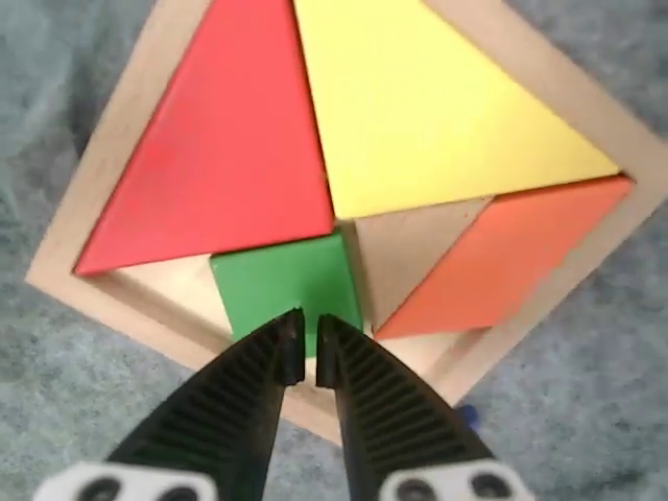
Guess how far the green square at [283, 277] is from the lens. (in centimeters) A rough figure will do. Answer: Approximately 12 cm.
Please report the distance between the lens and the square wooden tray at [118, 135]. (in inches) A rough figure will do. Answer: Close to 4 in.
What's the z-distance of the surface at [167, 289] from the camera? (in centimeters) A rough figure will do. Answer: 14 cm or so.
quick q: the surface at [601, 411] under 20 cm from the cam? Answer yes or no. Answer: Yes.
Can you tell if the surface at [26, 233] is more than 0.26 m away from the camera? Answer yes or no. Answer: No.
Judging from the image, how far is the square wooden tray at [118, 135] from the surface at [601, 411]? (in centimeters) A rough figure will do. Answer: Approximately 16 cm.
